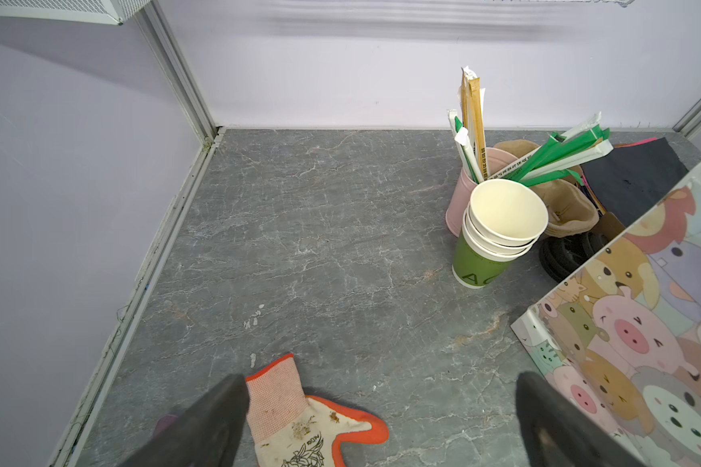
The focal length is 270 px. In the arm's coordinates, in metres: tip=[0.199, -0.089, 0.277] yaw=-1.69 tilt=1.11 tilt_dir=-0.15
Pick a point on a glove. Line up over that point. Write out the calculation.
Glove: pixel (302, 427)
Spot straight below the gripper: (362, 433)
Gap right in the picture: about -0.065 m
Gap up in the picture: about 0.005 m
Picture right, in the arm's axes = (cos(yaw), sin(yaw)) = (cos(-1.69), sin(-1.69)) = (-0.119, -0.993)
Picture up, in the arm's axes = (-sin(yaw), cos(yaw)) = (0.993, -0.119)
Move = gap right * picture right + gap up * picture up = -0.065 * (-0.119, -0.993) + 0.005 * (0.993, -0.119) = (0.013, 0.064) m
Target = tip + move = (0.199, -0.089) + (0.013, 0.064) = (0.212, -0.025) m
Length of the move = sqrt(0.013^2 + 0.064^2) = 0.065 m
Lined up before moving (within 0.02 m)? 0.065 >= 0.02, so no
